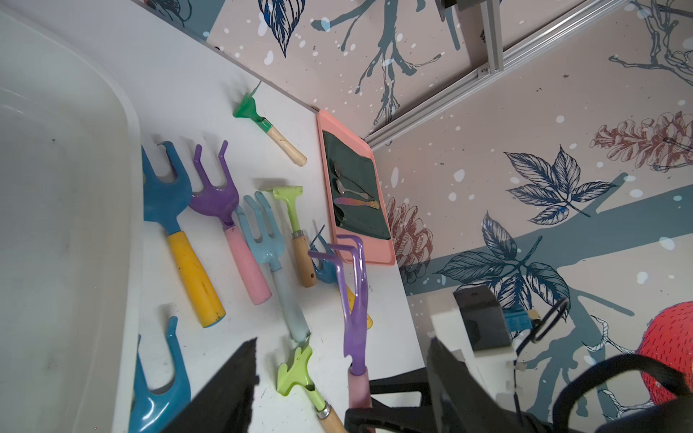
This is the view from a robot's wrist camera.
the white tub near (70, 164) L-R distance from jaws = 25.0 cm left
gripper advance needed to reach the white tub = 15.5 cm
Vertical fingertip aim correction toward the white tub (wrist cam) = up
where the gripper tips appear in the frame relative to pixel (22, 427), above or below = above
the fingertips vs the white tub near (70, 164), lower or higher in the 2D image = lower
